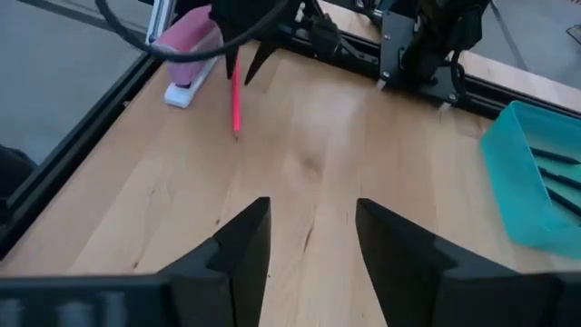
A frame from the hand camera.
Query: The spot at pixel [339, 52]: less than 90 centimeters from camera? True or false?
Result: true
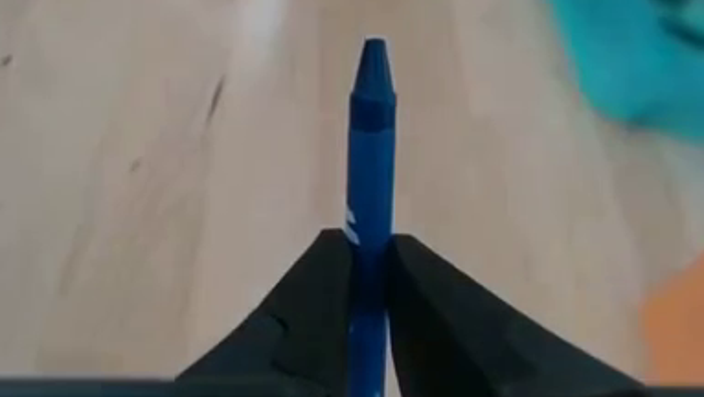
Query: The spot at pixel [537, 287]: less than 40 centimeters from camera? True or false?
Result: true
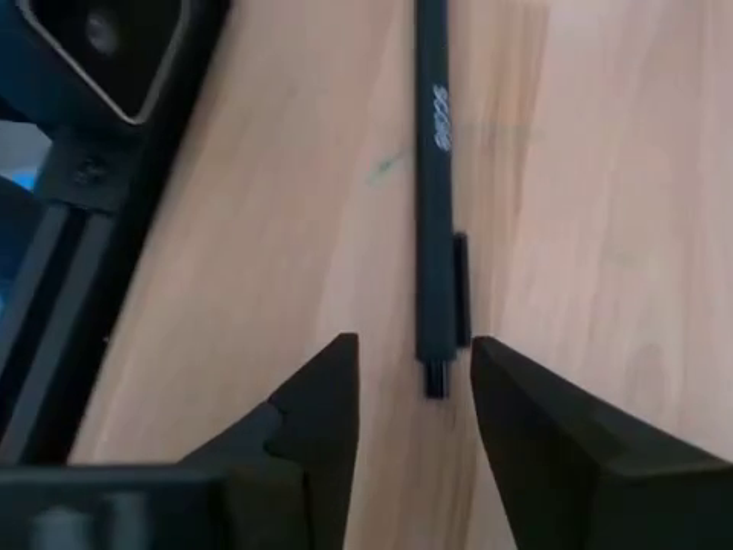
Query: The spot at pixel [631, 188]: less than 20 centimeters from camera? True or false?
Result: true
